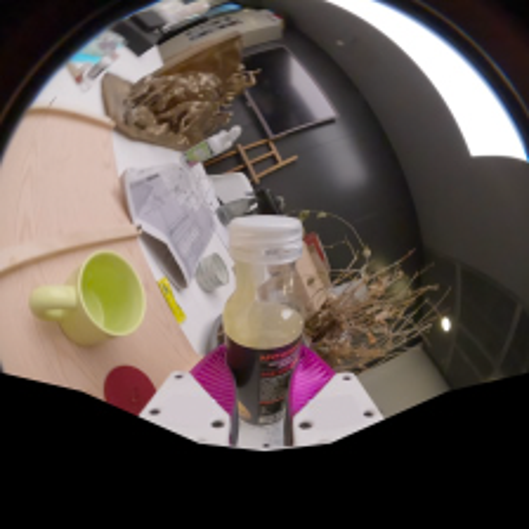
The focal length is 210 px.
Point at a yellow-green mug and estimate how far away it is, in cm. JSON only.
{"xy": [102, 298], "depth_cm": 18.2}
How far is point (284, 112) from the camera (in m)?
1.92
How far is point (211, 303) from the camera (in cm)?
49.9
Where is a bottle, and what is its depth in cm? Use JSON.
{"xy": [263, 322], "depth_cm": 9.5}
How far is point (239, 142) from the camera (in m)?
2.13
